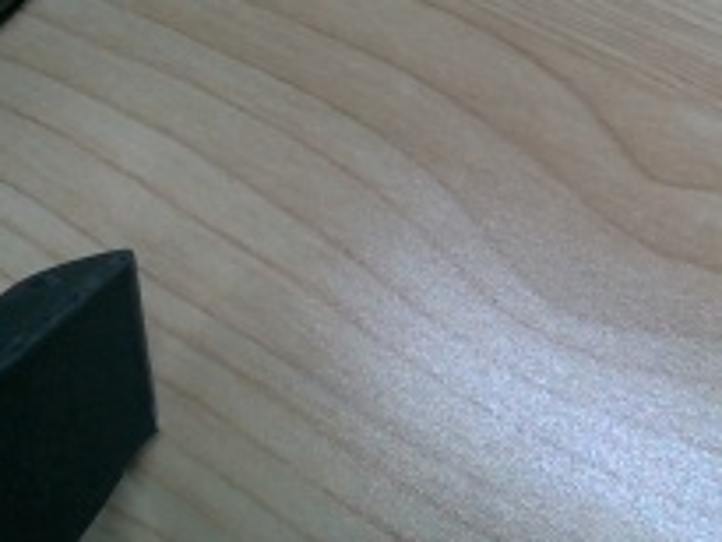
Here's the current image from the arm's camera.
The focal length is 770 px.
Question: Say the depth of pixel <357, 286>. Use m.
Answer: Somewhere near 0.12 m.

Question: I'd like the distance from the camera to pixel <353, 336>. Use m.
Answer: Estimated at 0.11 m.

Question: Am I right that pixel <653, 107> is closer to the camera than pixel <153, 410>, or not?
Answer: no

